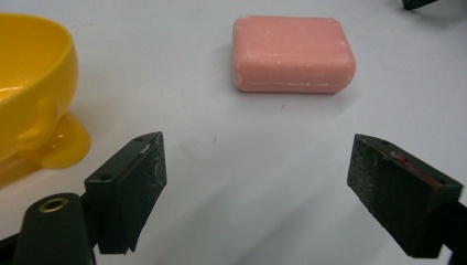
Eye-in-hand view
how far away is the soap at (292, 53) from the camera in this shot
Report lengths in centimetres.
14.5 cm
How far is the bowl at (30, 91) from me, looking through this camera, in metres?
0.089 m
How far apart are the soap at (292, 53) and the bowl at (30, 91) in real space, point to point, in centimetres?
13.0 cm
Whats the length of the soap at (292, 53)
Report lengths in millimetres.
74 mm
